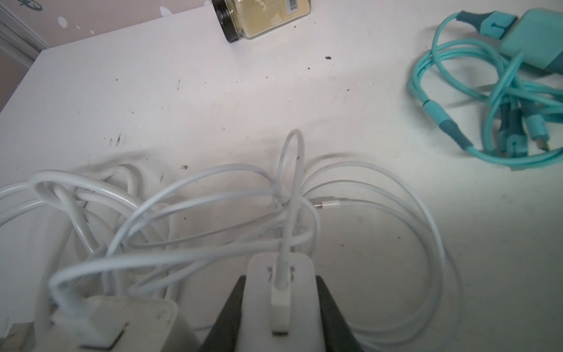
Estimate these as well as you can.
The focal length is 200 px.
> Which of the spot at pixel [54, 24] or the spot at pixel [466, 86] is the shorter distance from the camera? Tell me briefly.
The spot at pixel [466, 86].
> How far does the spot at pixel [161, 167] sit from the spot at pixel [54, 24]? Report lengths in cm. Tell me briefly.
Straight line: 41.7 centimetres.
> What's the distance to the spot at pixel [455, 99] from the camera position? Report lengths in cm. Tell me briefly.
15.6 centimetres, roughly.
> Calculate the distance from the spot at pixel [133, 161] to the spot at pixel [303, 119]. Report lengths in cm. Tell me briefly.
It's about 16.6 centimetres.
> distance camera the spot at pixel [303, 119]
Report lengths in cm. Tell me briefly.
It's roughly 17.5 centimetres from the lens.
> For this photo, is the spot at pixel [161, 167] or the spot at pixel [46, 156] closer to the camera? Tell me briefly.
The spot at pixel [161, 167] is closest.
> How far does the spot at pixel [133, 161] lie from the point of view of this shot? Report lengths in cm. Tell me briefly.
19.1 centimetres from the camera.
